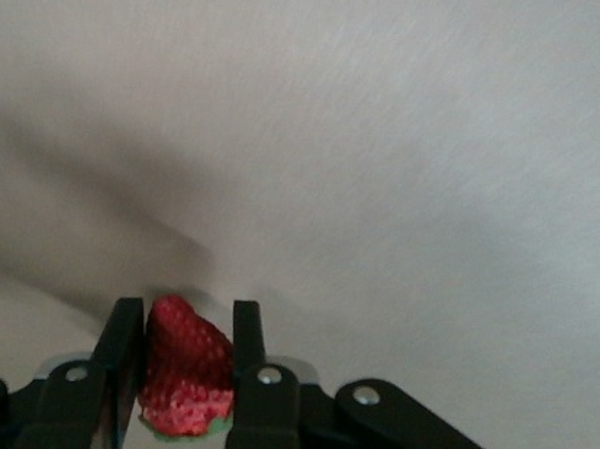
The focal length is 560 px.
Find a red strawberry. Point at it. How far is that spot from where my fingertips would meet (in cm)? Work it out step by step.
Where the fingertips would meet: at (186, 354), depth ≈ 16.4 cm
Red strawberry: at (186, 393), depth ≈ 13.9 cm
Forward = object depth − fingertip depth = 13.9 − 16.4 = -2.5 cm
Right of the fingertips ≈ 0.1 cm
Down from the fingertips ≈ 0.0 cm
Straight-line distance = √(forward² + right² + down²) = √((-2.5)² + 0.1² + 0.0²) = 2.5 cm
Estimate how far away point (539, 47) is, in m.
0.165
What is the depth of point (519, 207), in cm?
18.1
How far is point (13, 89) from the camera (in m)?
0.151
